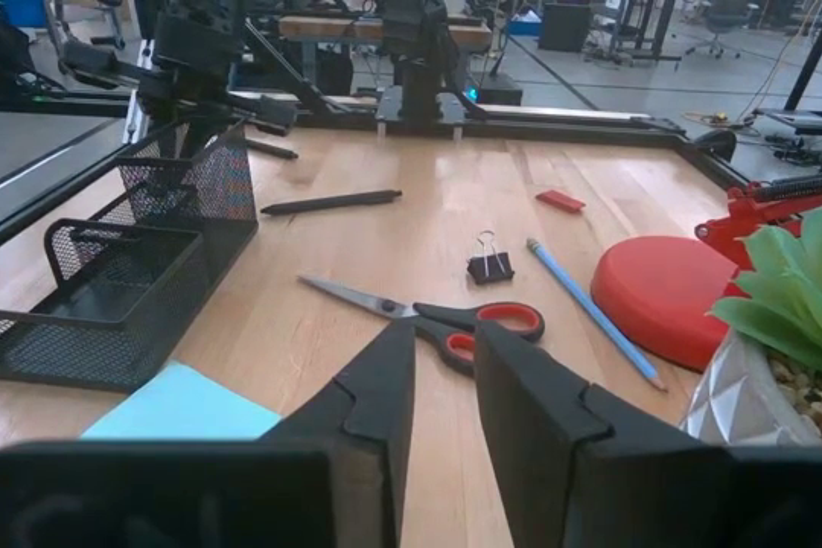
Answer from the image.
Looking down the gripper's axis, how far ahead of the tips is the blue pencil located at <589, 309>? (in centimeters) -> 22.6
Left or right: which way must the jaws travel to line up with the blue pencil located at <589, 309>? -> right
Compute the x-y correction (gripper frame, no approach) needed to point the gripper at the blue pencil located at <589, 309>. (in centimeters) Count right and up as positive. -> [12.8, -9.5]
